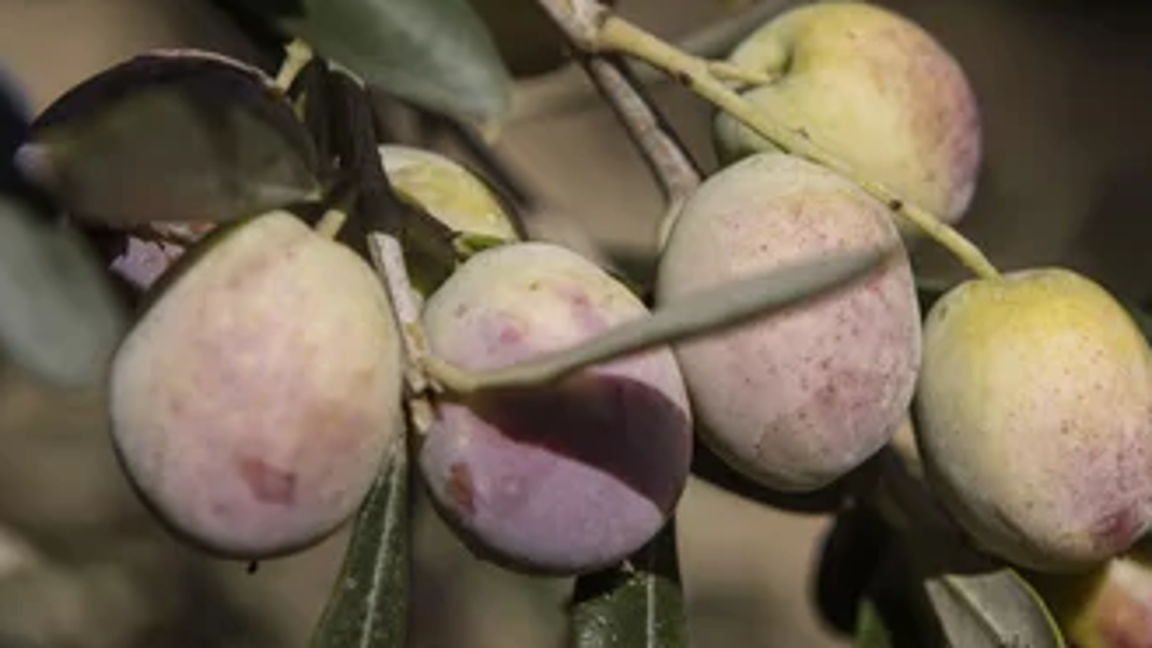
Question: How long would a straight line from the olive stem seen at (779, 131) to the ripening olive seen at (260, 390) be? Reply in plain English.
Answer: I get 4.7 cm.

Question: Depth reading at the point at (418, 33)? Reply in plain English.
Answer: Somewhere near 24.7 cm.

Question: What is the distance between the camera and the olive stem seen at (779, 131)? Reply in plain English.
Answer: The camera is 26.9 cm from the olive stem seen at (779, 131).

